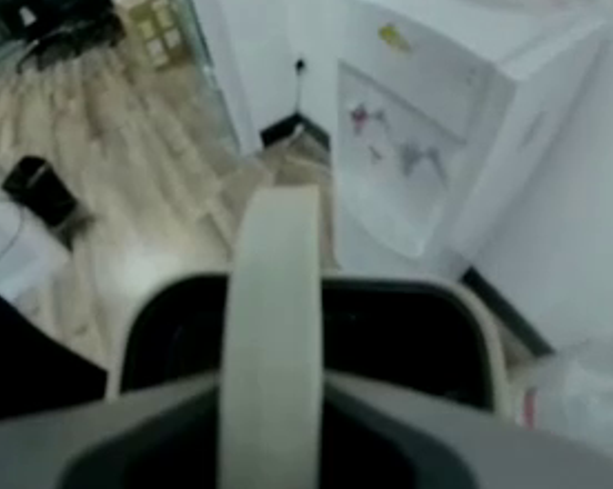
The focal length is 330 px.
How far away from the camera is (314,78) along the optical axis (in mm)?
1104

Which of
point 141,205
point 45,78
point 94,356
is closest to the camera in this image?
point 94,356

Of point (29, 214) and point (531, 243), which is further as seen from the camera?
point (29, 214)

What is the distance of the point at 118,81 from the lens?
182.3 cm

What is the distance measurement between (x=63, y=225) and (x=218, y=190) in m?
0.728

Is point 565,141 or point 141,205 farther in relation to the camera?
point 141,205

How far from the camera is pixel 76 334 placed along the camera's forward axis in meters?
0.992

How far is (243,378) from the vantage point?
3.52 inches

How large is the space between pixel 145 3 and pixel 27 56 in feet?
6.461

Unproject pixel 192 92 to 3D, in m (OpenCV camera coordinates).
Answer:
(-0.620, -0.833, 1.648)

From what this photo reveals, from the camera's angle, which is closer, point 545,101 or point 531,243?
point 545,101

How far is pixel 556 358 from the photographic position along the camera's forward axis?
667 mm

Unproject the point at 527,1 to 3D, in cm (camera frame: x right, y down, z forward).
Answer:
(25.5, -26.2, 28.5)

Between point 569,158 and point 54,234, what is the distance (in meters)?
1.716

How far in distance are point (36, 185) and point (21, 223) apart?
0.234 m

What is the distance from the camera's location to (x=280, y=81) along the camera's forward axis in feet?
3.838

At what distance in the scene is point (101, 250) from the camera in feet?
3.832

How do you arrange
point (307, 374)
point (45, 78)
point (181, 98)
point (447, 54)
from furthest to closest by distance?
point (45, 78) → point (181, 98) → point (447, 54) → point (307, 374)

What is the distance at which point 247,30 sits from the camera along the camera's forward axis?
3.121ft

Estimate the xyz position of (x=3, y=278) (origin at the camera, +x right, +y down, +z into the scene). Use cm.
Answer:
(-117.4, 16.2, 101.1)

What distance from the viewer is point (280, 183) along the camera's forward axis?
1.269 m

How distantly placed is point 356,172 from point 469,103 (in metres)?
0.318

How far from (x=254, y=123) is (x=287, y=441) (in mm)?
1299
